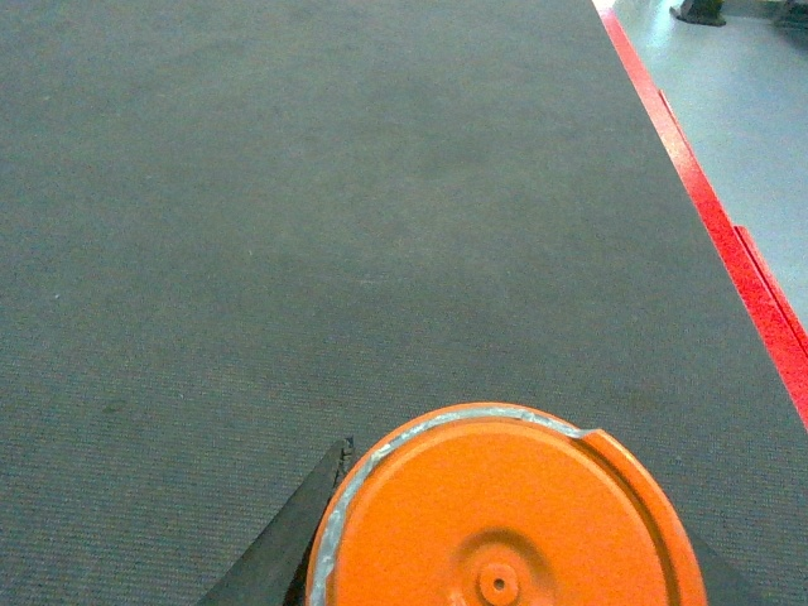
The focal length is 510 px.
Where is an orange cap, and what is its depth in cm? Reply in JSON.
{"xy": [506, 513], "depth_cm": 6.3}
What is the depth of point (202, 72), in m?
0.54
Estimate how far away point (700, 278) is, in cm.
37.1
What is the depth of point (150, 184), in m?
0.40
